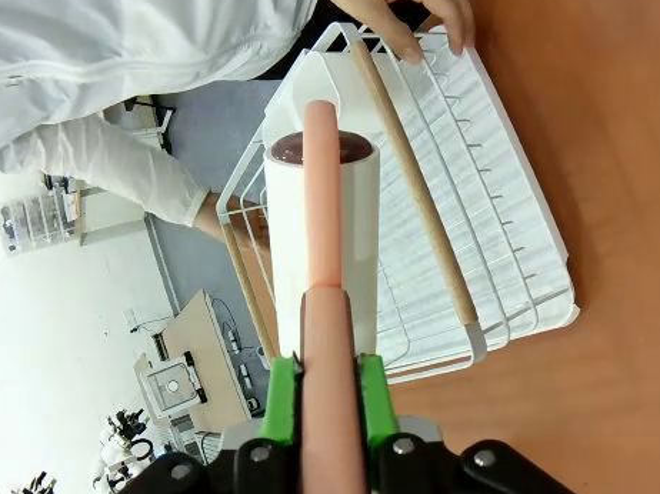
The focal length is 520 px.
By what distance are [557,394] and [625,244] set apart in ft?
0.574

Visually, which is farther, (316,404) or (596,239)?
(596,239)

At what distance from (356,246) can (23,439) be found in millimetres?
5294

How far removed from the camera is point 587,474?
1.460ft

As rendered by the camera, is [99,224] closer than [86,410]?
No

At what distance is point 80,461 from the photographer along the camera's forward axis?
4.345 m

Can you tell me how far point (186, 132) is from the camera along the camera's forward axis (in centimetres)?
420.1

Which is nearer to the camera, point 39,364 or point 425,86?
point 425,86

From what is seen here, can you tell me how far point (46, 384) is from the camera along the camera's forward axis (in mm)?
4445

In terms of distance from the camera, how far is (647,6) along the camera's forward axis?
1.024 feet

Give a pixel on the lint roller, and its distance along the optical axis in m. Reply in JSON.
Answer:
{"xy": [323, 219], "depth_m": 0.165}

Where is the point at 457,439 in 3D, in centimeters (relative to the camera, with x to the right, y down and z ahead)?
(16.2, 24.4, 61.4)

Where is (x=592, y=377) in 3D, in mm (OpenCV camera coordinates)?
(244, 121, 430)

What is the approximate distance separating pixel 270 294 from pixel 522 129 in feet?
1.357

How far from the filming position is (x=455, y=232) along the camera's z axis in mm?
550

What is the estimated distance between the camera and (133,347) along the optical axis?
4974 mm

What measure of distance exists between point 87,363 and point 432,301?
4.947 meters

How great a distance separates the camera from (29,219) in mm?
4878
